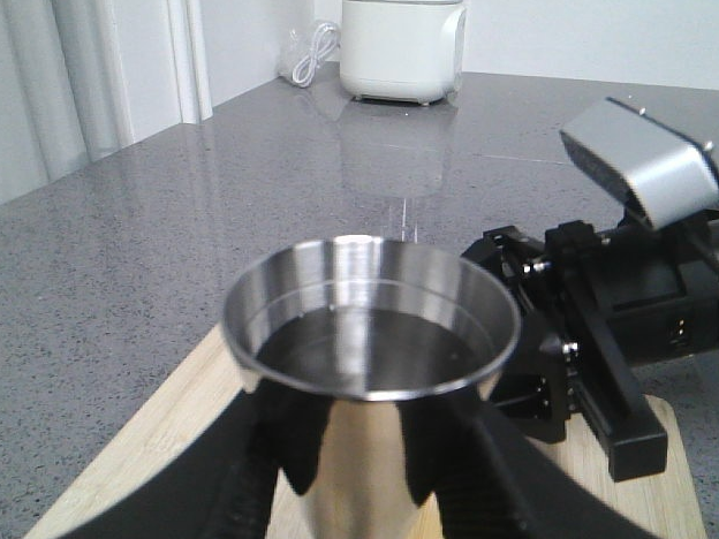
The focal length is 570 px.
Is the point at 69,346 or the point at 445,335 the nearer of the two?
the point at 445,335

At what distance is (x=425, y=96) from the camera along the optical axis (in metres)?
0.967

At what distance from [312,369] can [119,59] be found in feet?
2.303

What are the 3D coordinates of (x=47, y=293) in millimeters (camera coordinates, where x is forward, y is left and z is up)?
(433, 234, -17)

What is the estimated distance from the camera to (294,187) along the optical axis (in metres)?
0.641

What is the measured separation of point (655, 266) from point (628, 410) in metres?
0.070

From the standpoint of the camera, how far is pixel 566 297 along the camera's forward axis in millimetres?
242

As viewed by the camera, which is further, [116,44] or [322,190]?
[116,44]

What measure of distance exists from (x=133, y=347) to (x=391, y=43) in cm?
72.1

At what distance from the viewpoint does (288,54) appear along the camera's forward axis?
3.663 ft

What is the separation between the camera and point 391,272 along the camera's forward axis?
109 mm

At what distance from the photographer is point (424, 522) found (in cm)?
25.6

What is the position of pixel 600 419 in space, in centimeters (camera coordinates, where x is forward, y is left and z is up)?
(21.1, -8.8, -5.5)

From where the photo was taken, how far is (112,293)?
0.437 m

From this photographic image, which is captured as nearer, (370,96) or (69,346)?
(69,346)

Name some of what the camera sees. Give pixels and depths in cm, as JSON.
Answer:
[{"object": "white appliance", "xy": [401, 47], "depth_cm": 92.7}, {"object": "steel jigger", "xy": [366, 341], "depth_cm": 11.2}]

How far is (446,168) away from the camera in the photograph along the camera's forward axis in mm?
711

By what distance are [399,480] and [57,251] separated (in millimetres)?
479
